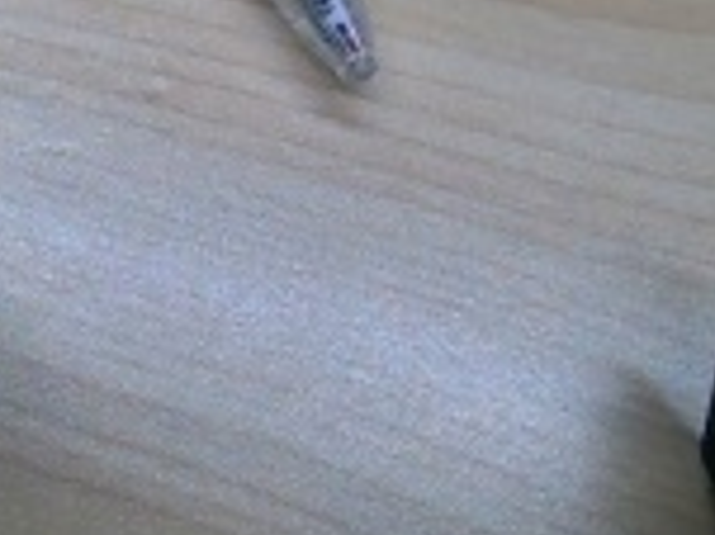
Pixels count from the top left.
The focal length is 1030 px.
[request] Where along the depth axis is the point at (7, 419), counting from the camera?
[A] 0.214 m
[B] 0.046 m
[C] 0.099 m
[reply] C
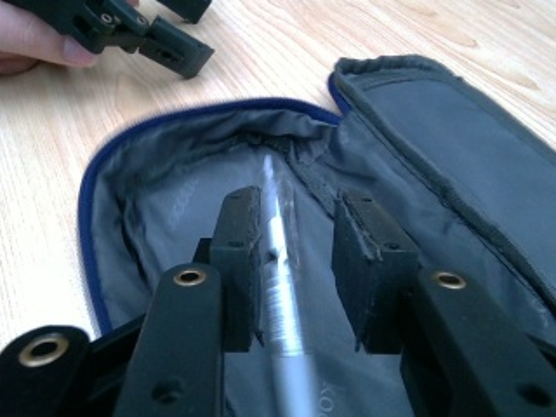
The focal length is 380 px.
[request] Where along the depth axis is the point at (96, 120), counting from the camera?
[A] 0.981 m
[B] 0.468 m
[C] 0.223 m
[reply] C
